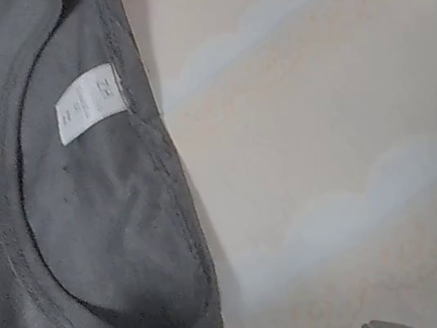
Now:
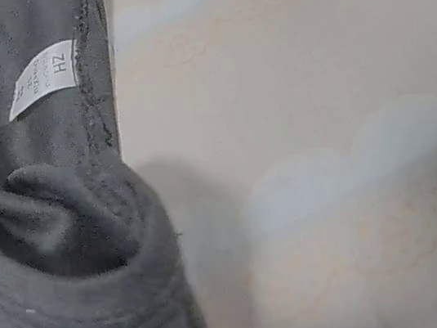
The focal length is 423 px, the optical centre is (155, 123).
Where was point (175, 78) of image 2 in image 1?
[272, 99]
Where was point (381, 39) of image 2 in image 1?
out of view
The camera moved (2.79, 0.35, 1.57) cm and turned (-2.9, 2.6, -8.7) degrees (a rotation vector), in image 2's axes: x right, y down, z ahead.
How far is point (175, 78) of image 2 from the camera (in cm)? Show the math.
Match in image 1: (272, 99)
Lens distortion: small
Corrected for the turn = (272, 99) rotated by (2.9, -2.6, 8.7) degrees = (256, 94)
Disparity in x = 256 − 175 = 81 px
Pixels from centre = 256 − 155 = 101 px
Depth = (focal length × move right − pixels from centre × move ahead) / disparity = (423 × 2.79 − 101 × 1.57) / 81 = (1180.17 − 158.57) / 81 = 1021.6 / 81 = 12.6 cm
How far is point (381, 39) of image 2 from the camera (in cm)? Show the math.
Match in image 1: out of view, so can't triangulate
Estimated depth ≈ 10.2 cm
